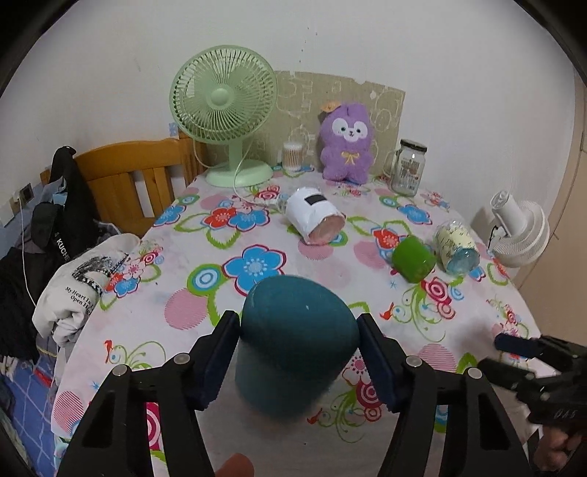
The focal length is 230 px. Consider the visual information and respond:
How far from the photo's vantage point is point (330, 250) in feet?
1.083

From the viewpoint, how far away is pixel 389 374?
2.77 inches

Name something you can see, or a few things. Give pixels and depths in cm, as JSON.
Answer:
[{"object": "dark teal cylindrical cup", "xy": [295, 341], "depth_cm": 9.2}]

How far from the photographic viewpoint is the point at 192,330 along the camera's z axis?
0.705ft

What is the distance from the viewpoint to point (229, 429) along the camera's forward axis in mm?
142

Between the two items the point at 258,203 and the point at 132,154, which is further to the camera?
the point at 132,154

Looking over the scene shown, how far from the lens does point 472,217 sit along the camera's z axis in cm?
70.5

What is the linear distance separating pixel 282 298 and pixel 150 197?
76.3 cm

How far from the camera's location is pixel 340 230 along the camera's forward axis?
0.342m

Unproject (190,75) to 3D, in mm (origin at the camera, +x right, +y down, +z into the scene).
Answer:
(-201, -345, 292)

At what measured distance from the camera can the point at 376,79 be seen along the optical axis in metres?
0.449

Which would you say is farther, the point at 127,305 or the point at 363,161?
the point at 363,161

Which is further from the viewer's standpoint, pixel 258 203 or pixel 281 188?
pixel 281 188

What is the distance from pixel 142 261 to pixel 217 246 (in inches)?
4.89

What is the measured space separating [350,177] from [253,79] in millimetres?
336

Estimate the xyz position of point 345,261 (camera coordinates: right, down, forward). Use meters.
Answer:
(0.071, 0.009, 0.314)

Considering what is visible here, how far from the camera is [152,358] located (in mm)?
181

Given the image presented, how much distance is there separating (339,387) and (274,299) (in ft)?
0.442
